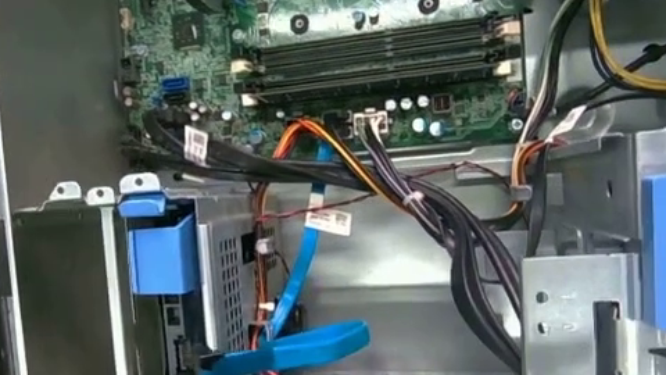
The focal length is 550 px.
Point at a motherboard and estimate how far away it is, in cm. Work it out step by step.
Position in the image: (344, 11)
Endpoints: (121, 25), (521, 25)
Apparent size = 521 − 121 = 400 px
Real size ≈ 24.3 cm
Depth = focal length × real size / apparent size = 550 × 24.3 / 400 = 33.4 cm
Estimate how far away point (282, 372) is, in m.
0.231
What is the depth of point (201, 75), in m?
0.355
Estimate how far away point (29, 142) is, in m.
0.255
